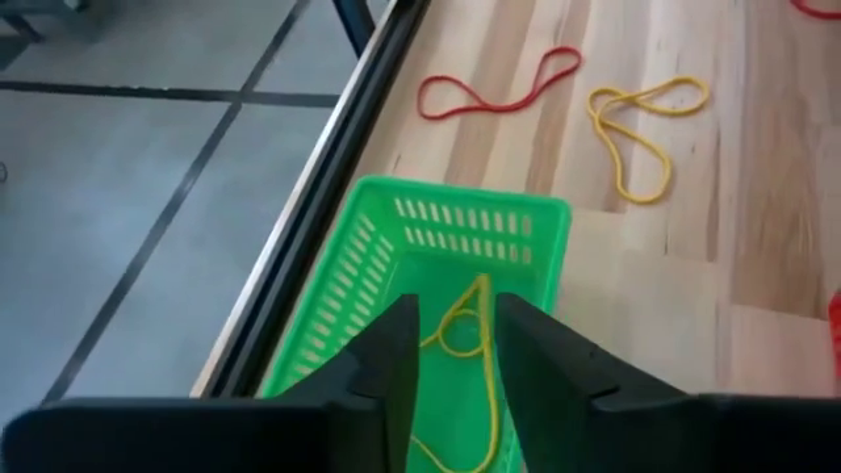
Operator: If I wanted my jaws lined up with the green basket at pixel (425, 235), how far would I slide sideways in cm? No need to be exact. Reply in plain English.
Robot: The left/right displacement of the green basket at pixel (425, 235) relative to the tool tip is 1 cm left.
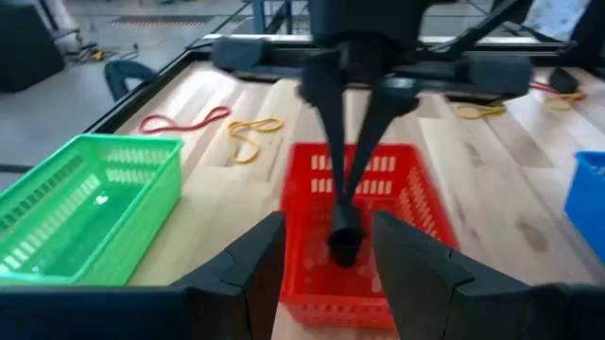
Operator: If I wanted my jaws lined up with the blue basket at pixel (584, 206), how far would I slide sideways in cm? No need to be exact. Reply in plain English.
Robot: The left/right displacement of the blue basket at pixel (584, 206) relative to the tool tip is 22 cm right.
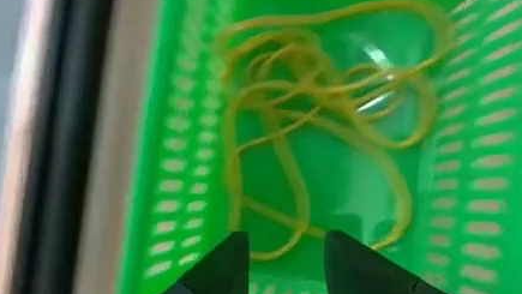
Operator: If I wanted my jaws lined up with the green basket at pixel (473, 171), how far would I slide sideways in cm? No need to be exact. Reply in plain English.
Robot: The left/right displacement of the green basket at pixel (473, 171) relative to the tool tip is 6 cm right.
